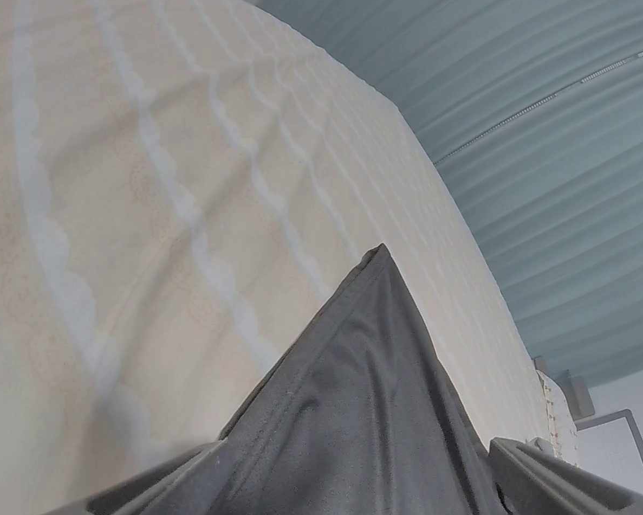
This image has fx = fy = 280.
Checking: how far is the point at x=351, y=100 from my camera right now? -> 58.7 cm
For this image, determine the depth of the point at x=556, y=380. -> 132.0 cm
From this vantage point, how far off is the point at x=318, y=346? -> 17.0 cm
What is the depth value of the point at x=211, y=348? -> 12.9 cm
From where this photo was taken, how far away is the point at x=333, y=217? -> 27.3 cm
